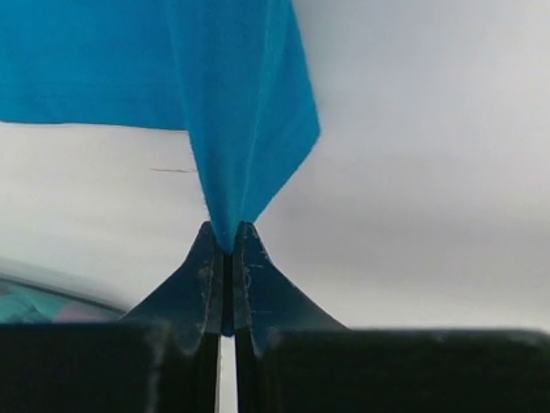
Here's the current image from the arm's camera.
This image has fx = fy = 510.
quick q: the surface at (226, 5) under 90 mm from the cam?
no

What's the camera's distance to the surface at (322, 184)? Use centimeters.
Maybe 21.0 cm.

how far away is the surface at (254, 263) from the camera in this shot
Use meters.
Roughly 0.111 m.

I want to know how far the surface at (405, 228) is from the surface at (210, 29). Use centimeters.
About 11.5 cm, straight-line.

